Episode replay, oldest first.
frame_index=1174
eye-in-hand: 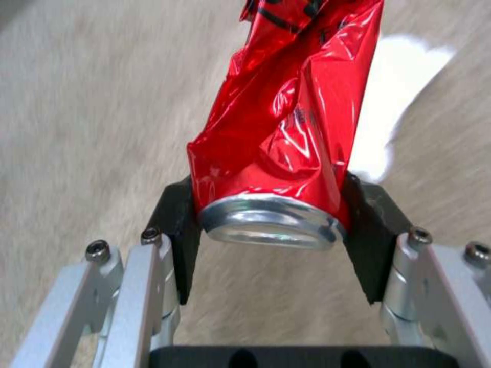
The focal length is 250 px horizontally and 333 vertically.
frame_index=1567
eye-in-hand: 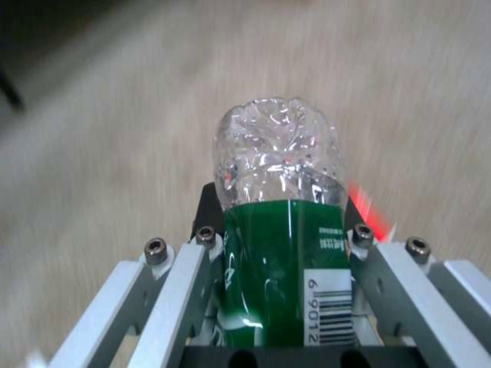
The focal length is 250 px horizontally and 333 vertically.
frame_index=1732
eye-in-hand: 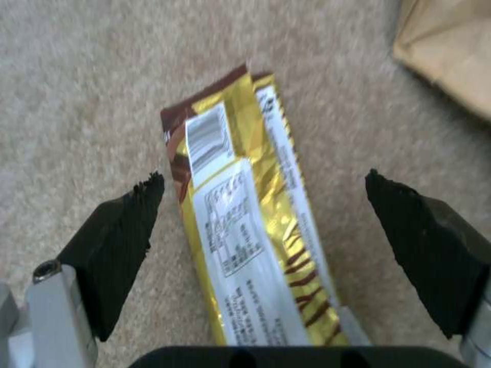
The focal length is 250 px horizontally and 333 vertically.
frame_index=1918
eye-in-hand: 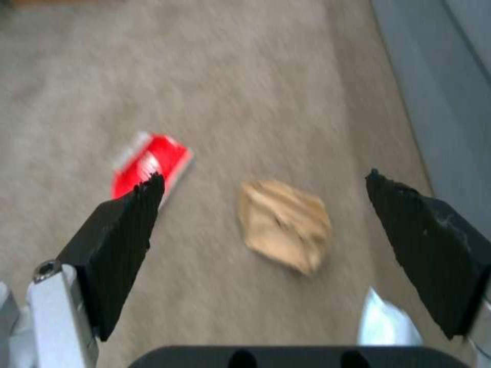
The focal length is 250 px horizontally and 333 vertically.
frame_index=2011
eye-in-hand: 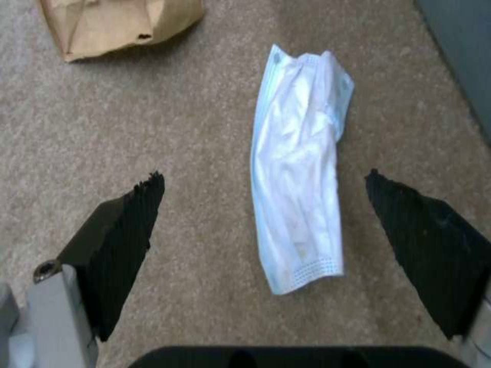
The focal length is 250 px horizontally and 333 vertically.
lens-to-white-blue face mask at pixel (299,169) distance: 18cm
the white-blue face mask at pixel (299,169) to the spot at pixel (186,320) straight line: 11cm
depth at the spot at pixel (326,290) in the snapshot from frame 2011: 17cm
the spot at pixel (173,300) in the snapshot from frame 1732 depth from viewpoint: 13cm
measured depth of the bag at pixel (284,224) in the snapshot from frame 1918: 40cm
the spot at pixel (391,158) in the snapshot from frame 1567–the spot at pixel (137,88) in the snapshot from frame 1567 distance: 51cm
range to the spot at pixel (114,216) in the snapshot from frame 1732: 9cm
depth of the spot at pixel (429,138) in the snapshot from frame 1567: 38cm
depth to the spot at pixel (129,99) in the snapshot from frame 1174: 27cm
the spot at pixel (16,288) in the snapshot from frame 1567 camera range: 34cm
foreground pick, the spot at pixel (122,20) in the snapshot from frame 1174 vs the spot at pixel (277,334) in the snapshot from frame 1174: the spot at pixel (277,334) in the snapshot from frame 1174
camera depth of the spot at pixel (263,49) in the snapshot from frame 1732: 17cm
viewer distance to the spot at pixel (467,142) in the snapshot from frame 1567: 37cm
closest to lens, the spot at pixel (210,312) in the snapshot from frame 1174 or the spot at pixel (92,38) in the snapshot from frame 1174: the spot at pixel (210,312) in the snapshot from frame 1174
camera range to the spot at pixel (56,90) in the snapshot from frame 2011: 24cm
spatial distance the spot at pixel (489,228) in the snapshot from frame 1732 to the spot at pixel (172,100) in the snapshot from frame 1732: 19cm
